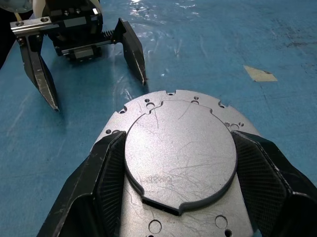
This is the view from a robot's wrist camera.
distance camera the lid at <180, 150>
9.2 cm.
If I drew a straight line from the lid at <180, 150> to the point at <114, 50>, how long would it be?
They're about 18.8 cm apart.
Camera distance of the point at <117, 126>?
It's roughly 10.9 cm from the lens.
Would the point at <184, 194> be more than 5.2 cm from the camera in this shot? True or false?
true
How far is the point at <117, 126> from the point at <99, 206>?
Close to 5.3 cm.
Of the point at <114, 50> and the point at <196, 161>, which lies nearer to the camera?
Pretty sure it's the point at <196, 161>.
